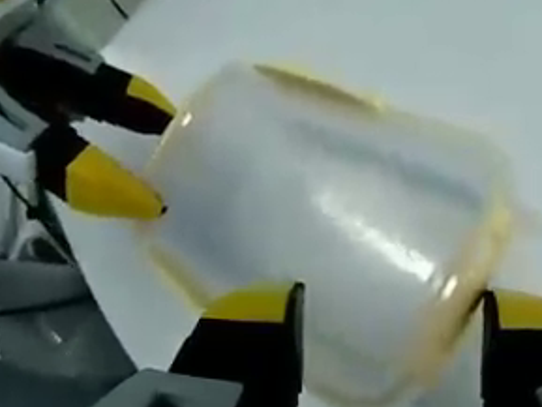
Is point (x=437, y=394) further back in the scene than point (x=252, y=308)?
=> Yes
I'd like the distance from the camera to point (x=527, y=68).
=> 18.5 centimetres
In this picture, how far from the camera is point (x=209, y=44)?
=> 37.6 centimetres
